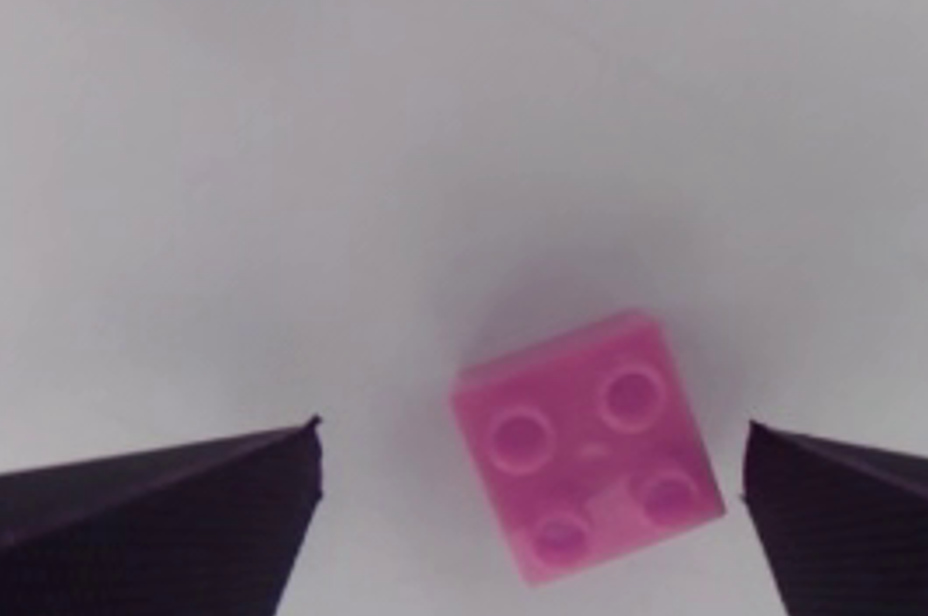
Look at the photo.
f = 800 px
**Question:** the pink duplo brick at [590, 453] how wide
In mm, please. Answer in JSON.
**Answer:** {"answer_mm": 31}

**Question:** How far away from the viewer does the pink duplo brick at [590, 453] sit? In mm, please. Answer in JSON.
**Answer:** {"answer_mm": 108}

